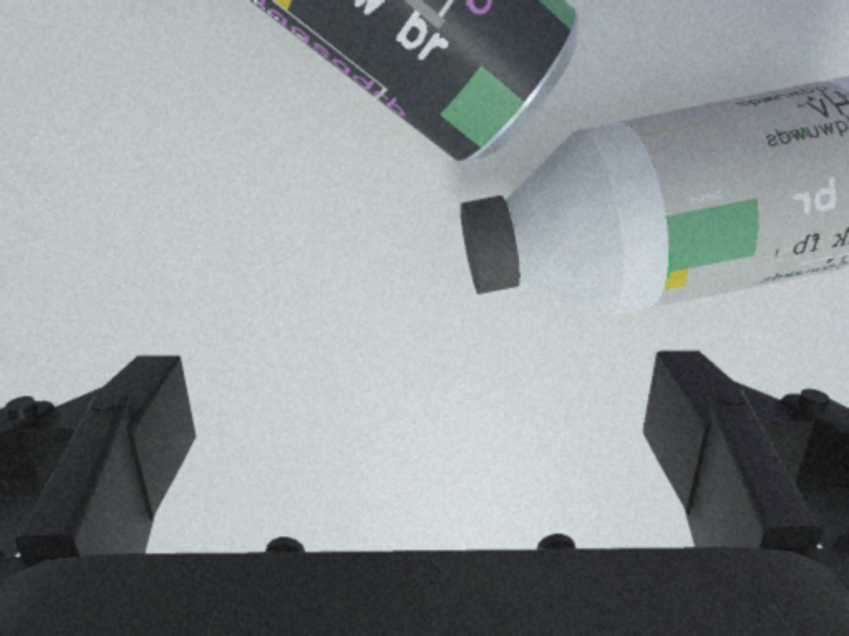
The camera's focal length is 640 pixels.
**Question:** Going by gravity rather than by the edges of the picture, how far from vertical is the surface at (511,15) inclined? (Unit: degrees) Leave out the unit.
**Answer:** 64

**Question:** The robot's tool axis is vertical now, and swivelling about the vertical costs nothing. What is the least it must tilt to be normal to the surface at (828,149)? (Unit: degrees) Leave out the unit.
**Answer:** 33

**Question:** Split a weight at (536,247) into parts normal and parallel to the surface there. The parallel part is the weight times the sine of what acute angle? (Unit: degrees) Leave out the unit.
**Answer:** 34

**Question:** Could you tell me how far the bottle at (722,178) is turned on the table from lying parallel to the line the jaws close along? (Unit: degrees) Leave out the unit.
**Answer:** 10

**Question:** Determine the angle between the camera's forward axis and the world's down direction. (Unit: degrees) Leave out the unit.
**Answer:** 25

